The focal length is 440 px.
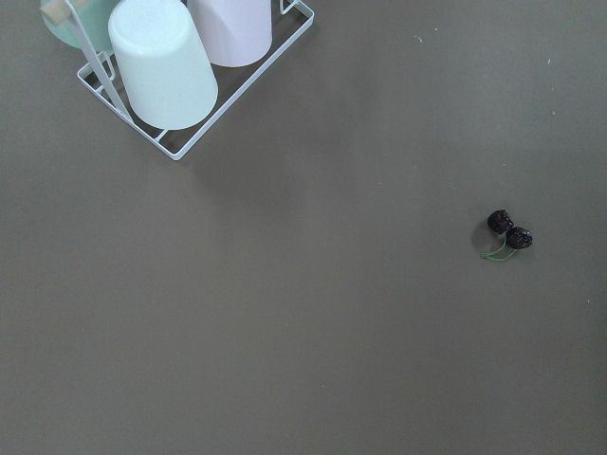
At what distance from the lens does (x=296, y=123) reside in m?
0.476

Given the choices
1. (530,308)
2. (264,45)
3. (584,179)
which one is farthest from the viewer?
(584,179)

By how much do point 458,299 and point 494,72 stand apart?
27.5cm

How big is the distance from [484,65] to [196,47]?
358 millimetres

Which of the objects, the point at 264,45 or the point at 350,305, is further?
the point at 350,305

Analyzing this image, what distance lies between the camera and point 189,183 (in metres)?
0.448

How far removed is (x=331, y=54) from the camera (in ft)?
1.638

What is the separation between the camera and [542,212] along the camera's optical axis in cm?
49.4

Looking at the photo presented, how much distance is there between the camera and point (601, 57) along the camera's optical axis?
1.802ft

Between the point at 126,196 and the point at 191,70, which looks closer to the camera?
the point at 191,70

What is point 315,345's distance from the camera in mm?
431

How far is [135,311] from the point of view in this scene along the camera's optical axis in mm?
416

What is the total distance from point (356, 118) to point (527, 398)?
34.3 cm

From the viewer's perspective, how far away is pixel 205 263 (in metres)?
0.434

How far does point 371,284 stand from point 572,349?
8.93 inches

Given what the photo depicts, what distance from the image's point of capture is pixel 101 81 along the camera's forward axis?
1.257 ft

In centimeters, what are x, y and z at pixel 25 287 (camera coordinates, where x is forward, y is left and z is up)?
(40.8, 25.8, -5.3)

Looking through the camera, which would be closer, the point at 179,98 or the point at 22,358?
the point at 179,98

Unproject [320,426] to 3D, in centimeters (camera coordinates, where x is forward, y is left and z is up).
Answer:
(41.7, -1.5, -18.5)

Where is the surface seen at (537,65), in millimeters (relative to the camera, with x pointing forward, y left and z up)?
(533, -283, 199)

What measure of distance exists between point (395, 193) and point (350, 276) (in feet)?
0.338

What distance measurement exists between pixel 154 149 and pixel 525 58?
0.448 meters

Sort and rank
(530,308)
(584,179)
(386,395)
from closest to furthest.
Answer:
(386,395)
(530,308)
(584,179)
